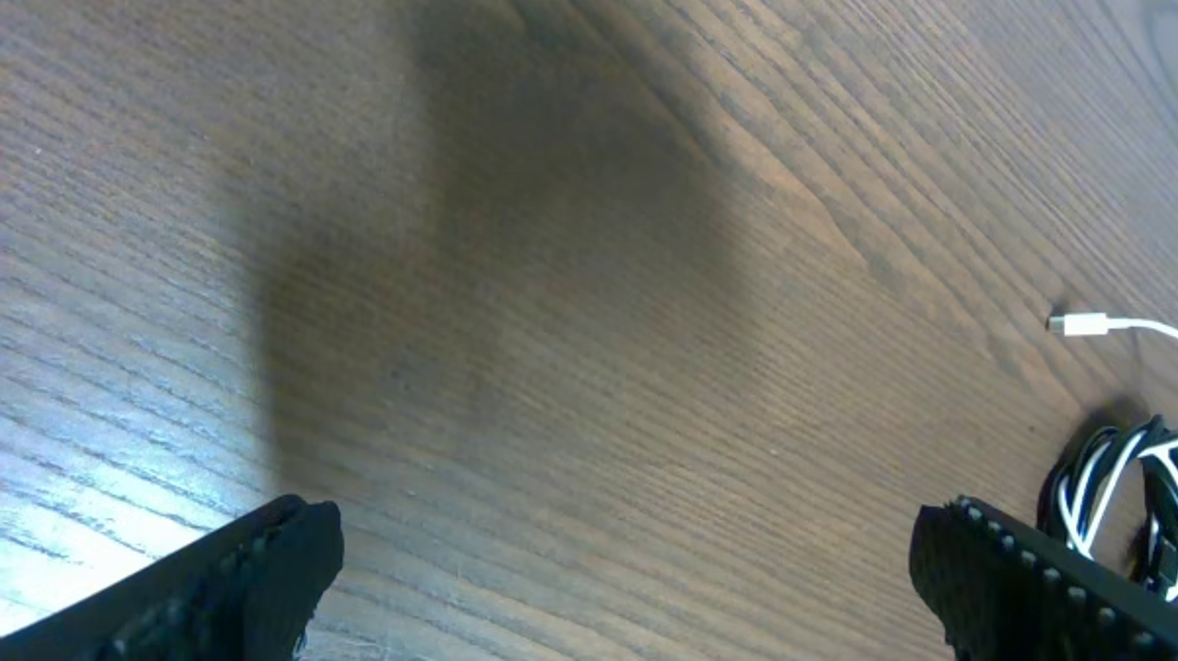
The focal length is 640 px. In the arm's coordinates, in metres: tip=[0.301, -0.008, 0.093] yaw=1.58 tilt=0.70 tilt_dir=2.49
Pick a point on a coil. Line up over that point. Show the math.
Coil: pixel (1155, 495)
Where the gripper would land: (466, 447)
Offset right in the image: about 0.360 m
Offset up in the image: about -0.044 m
Image right, in the arm's axes = (cos(yaw), sin(yaw)) = (cos(1.58), sin(1.58)) = (-0.009, 1.000)
Image up, in the arm's axes = (-sin(yaw), cos(yaw)) = (-1.000, -0.009)
Move = offset right * image right + offset up * image up = 0.360 * (-0.009, 1.000) + (-0.044) * (-1.000, -0.009) = (0.041, 0.360) m
Goal = tip + move = (0.301, -0.008) + (0.041, 0.360) = (0.342, 0.352) m
Distance to move = sqrt(0.041^2 + 0.360^2) = 0.362 m
Lined up before the move (within 0.02 m)? 0.362 >= 0.02, so no
